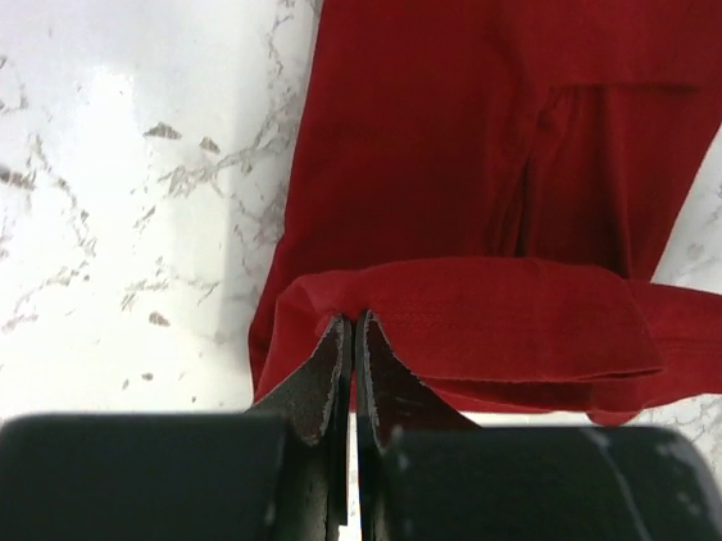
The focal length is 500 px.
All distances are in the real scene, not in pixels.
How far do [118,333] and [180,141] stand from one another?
0.329ft

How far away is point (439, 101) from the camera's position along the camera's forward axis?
22.9cm

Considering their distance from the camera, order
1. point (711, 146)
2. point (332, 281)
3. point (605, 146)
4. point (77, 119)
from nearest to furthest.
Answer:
point (332, 281), point (77, 119), point (605, 146), point (711, 146)

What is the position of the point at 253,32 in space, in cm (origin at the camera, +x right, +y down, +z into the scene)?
(-4.6, -10.1, 20.9)

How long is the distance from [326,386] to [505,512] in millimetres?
63

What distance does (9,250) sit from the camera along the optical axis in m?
0.22

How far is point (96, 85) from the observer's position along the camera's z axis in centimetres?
20.3

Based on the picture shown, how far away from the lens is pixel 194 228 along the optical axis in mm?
235

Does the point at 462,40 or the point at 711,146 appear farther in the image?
the point at 711,146

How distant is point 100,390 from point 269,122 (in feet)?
0.53

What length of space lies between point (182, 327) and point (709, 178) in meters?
0.32

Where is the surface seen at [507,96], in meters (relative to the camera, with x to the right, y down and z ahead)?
(0.068, -0.081, 0.233)

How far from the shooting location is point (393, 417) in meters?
0.08

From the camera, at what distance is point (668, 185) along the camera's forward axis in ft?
0.93

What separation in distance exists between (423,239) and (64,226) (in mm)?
166

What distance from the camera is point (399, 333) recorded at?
168mm

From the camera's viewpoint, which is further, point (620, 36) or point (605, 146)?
point (605, 146)

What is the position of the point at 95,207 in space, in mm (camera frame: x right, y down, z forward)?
(-118, -28, 221)

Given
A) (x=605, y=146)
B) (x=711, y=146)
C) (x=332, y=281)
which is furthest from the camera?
(x=711, y=146)

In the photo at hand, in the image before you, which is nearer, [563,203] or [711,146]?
[563,203]

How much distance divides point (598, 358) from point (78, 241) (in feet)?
0.73

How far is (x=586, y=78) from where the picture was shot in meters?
0.24

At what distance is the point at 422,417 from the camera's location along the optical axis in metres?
0.08
